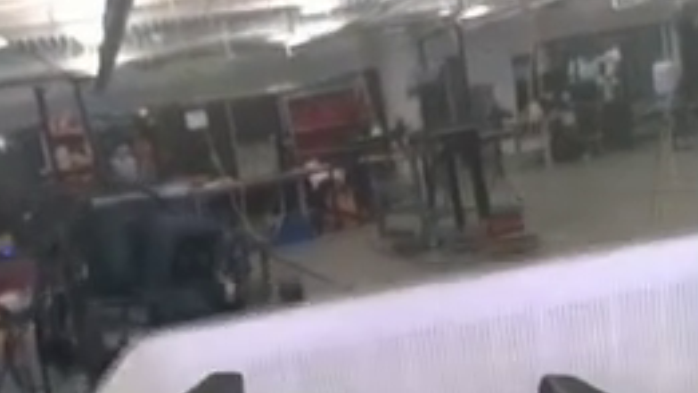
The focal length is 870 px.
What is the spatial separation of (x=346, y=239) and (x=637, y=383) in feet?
15.109

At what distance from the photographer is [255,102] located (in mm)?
5131

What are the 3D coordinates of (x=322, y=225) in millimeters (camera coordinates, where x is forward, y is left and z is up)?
(5126, 165, -179)

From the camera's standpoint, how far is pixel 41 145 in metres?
4.869

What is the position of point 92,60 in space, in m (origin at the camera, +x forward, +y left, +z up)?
(4.963, 1.476, 0.777)

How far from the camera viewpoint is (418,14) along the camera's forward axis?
517.4cm

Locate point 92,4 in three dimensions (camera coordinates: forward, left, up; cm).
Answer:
(494.7, 146.3, 108.7)

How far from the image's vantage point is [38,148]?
4863 mm

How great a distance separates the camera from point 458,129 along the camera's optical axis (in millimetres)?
5103

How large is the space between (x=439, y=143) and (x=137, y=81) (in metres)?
1.801

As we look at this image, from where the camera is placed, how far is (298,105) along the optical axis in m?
5.151

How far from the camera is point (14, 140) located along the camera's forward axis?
4827 millimetres

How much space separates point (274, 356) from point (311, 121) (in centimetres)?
468.5

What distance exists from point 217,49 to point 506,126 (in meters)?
1.734

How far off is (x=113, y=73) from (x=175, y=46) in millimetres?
391

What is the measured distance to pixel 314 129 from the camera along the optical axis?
5.146 meters

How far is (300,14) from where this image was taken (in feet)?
16.991
